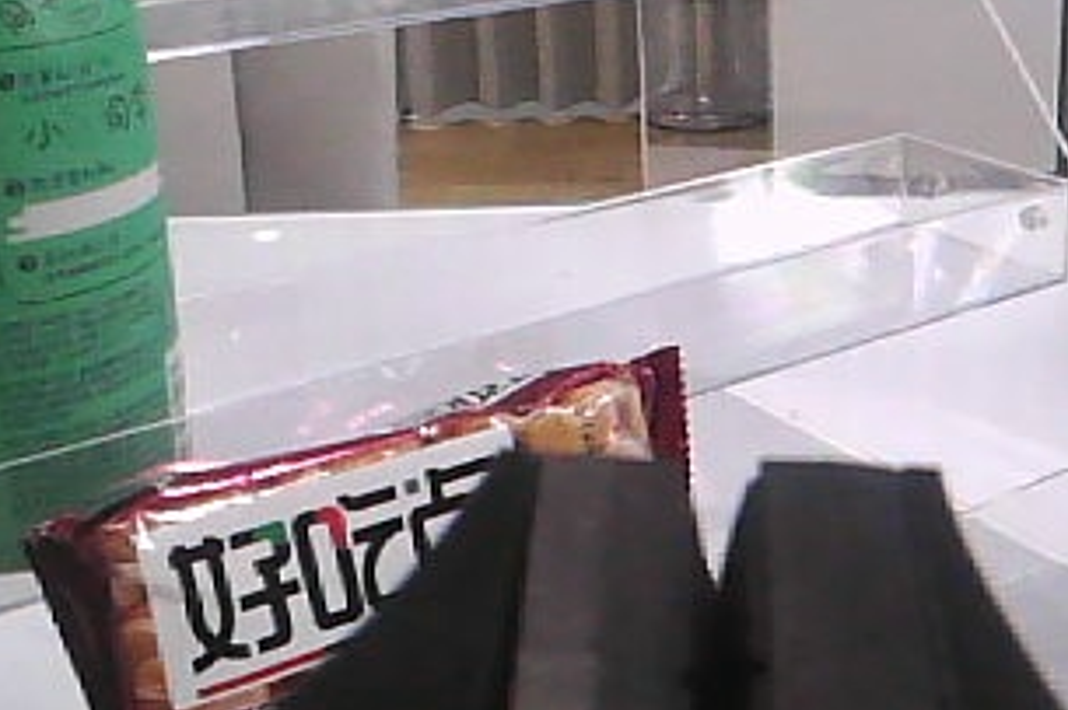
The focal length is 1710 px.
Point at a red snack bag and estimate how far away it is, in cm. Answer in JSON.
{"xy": [201, 592], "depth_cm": 32.6}
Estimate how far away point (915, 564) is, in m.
0.100
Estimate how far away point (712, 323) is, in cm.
44.3
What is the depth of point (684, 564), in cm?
10.0
